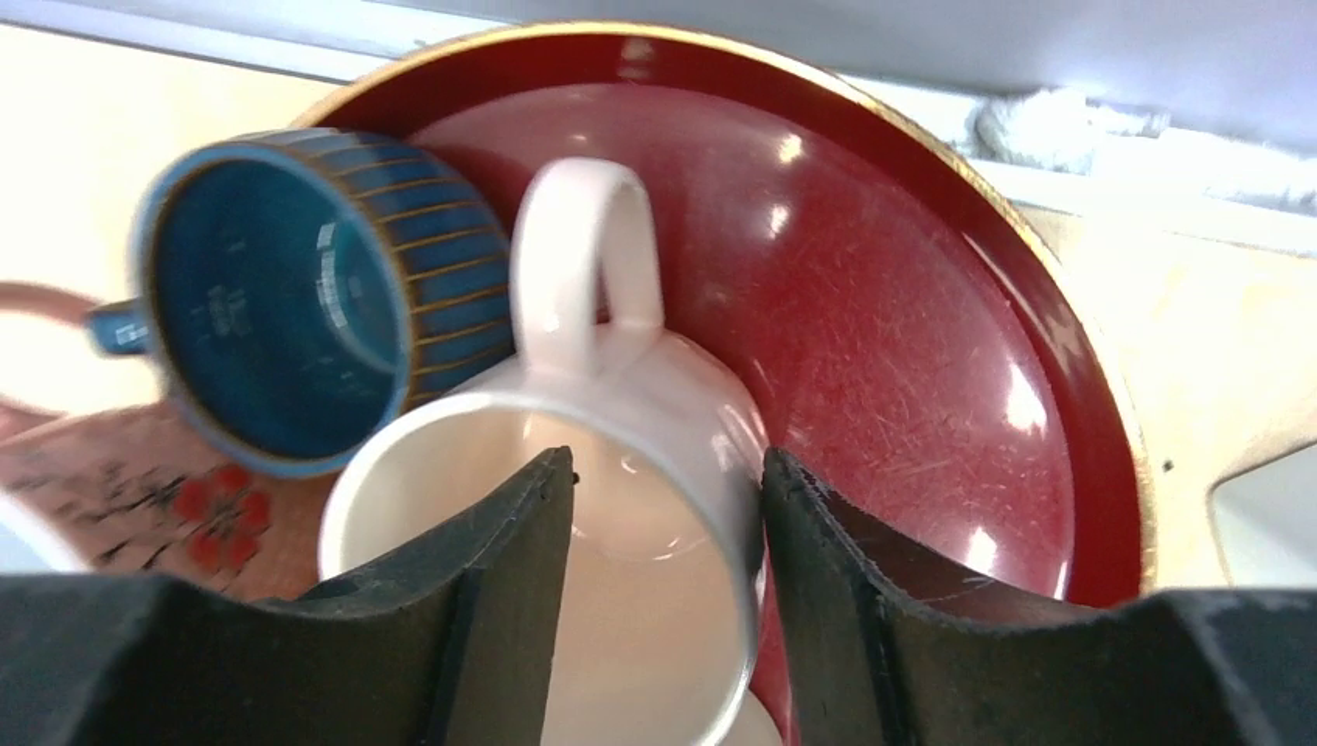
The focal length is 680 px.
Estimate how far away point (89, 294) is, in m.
0.244
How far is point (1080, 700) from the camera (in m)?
0.039
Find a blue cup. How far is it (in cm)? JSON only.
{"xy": [317, 311], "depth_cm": 19.4}
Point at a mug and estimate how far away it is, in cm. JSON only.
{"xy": [611, 389], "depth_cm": 13.2}
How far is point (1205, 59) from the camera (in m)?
0.167
